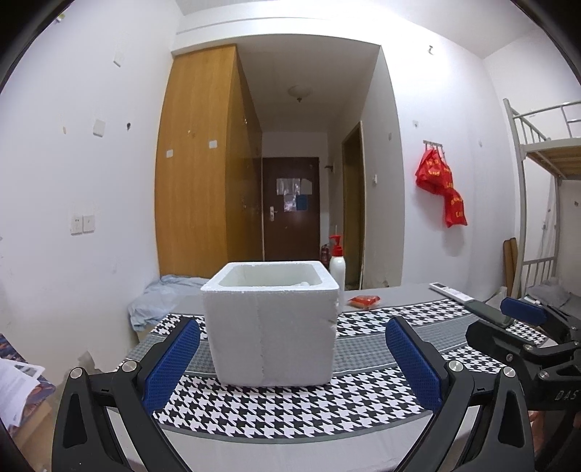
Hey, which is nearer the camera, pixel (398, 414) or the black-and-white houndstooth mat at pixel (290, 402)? Pixel (398, 414)
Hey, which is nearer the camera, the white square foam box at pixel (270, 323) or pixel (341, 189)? The white square foam box at pixel (270, 323)
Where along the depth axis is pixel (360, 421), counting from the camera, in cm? 21.6 centimetres
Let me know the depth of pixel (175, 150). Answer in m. 1.392 metres
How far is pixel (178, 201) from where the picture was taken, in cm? 146.2 centimetres
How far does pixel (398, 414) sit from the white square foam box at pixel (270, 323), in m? 0.218 metres
